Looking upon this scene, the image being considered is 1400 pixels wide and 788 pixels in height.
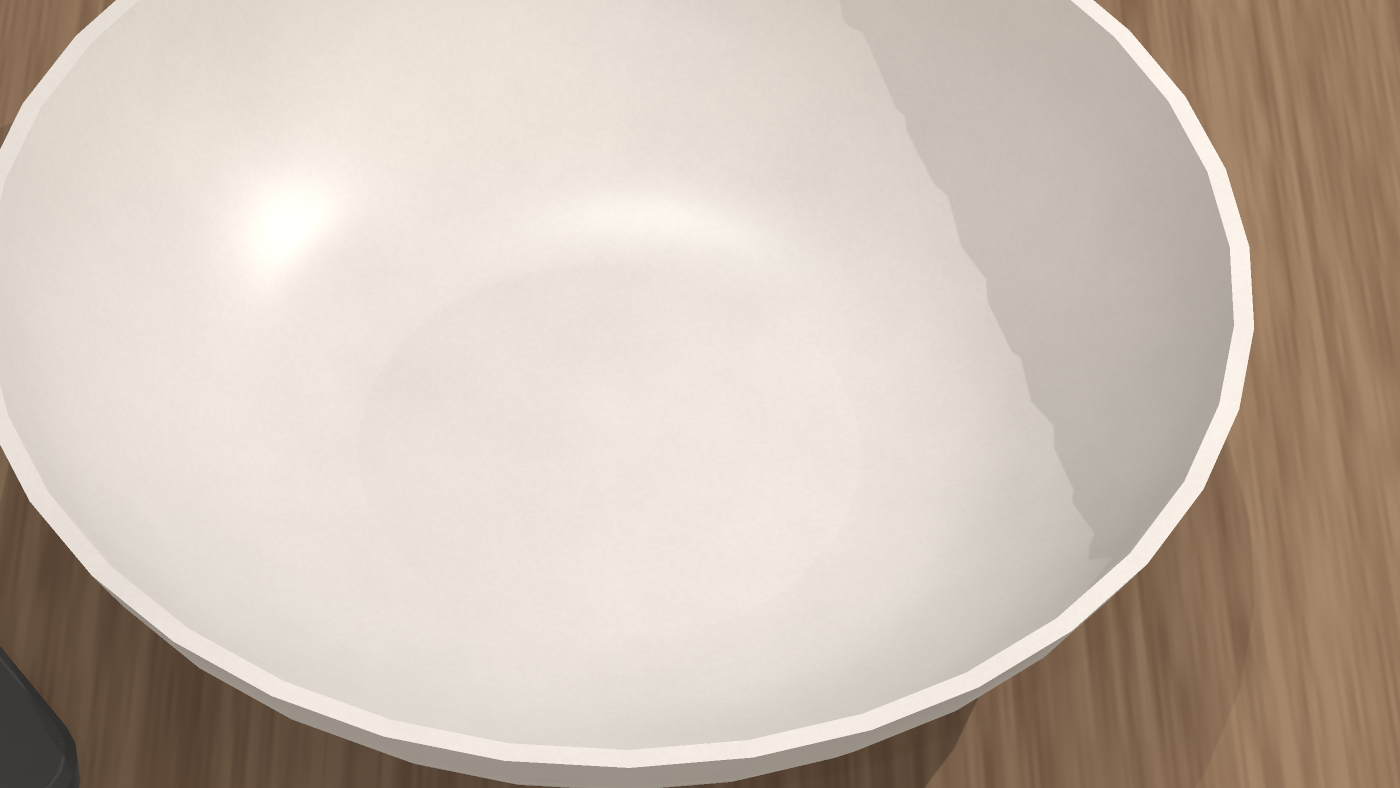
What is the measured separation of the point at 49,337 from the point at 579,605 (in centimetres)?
9.0

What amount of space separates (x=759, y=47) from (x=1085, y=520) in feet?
0.376

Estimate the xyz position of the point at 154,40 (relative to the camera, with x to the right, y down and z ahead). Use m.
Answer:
(-0.087, -0.057, 0.638)

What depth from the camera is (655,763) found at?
53.5cm

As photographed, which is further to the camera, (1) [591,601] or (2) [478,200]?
(2) [478,200]

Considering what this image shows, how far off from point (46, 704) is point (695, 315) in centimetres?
12.8

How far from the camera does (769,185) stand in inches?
26.17

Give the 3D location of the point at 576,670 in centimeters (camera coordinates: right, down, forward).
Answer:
(-1.9, 4.2, 60.1)

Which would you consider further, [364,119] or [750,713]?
[364,119]

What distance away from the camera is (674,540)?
2.031 ft

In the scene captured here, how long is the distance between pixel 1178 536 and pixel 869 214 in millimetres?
77

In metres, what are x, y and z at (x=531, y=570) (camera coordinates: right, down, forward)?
(-0.026, 0.027, 0.614)

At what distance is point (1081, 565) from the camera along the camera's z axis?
1.926 feet

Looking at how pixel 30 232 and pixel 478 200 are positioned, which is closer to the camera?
pixel 30 232

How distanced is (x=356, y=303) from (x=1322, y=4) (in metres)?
0.187

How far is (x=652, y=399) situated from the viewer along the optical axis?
63.9 cm

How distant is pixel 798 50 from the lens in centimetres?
66.6

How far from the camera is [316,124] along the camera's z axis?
0.657 m

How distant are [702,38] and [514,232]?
0.151 ft

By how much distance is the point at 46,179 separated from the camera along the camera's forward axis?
617 mm

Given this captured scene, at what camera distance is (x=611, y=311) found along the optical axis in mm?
651
